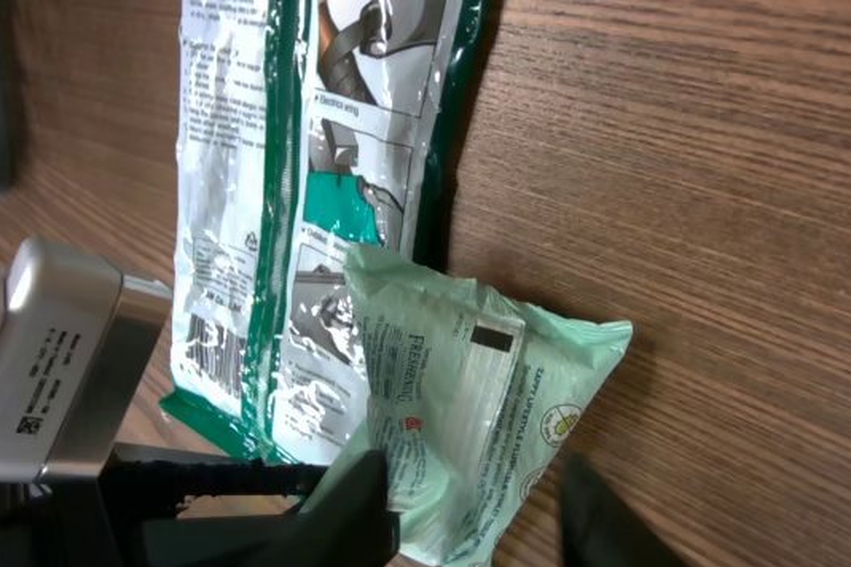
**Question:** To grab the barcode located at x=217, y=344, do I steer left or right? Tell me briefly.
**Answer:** Left, I think.

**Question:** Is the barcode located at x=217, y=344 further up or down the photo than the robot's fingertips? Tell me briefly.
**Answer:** In the photo, the barcode located at x=217, y=344 appears further up.

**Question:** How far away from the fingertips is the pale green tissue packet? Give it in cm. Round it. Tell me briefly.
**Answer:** Distance is 4 cm.

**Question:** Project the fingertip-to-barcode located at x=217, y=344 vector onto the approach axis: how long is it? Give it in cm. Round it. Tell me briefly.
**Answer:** Approximately 13 cm.

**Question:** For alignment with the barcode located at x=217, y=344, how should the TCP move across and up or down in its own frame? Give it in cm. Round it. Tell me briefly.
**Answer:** The gripper should go 12 cm left and 5 cm down.

